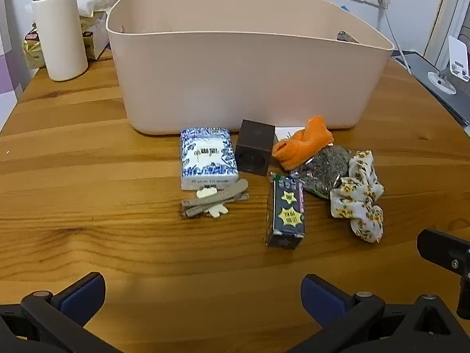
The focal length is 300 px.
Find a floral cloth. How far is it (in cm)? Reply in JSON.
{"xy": [353, 201], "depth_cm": 22.2}
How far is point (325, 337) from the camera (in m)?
0.07
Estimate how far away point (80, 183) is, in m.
0.26
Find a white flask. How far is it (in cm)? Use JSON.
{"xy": [56, 14], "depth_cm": 30.3}
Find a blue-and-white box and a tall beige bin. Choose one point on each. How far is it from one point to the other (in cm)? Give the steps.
Blue-and-white box: pixel (209, 163), depth ≈ 24.9 cm
Tall beige bin: pixel (200, 57), depth ≈ 22.3 cm
Offset in the image plane ≈ 8.6 cm
Depth offset = 24.9 − 22.3 = 2.6 cm
Distance = √(offset in the image plane² + depth offset²) = √(8.6² + 2.6²) = 9.0 cm
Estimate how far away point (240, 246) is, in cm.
22.7
